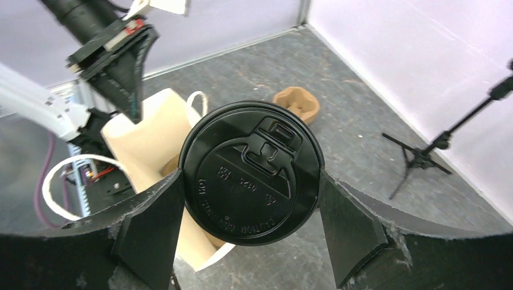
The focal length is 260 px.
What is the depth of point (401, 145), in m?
0.668
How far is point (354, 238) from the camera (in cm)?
9.3
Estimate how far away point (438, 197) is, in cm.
62.3
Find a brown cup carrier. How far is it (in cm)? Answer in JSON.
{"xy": [294, 98], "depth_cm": 69.2}
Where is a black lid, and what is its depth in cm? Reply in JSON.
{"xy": [251, 159], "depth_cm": 14.8}
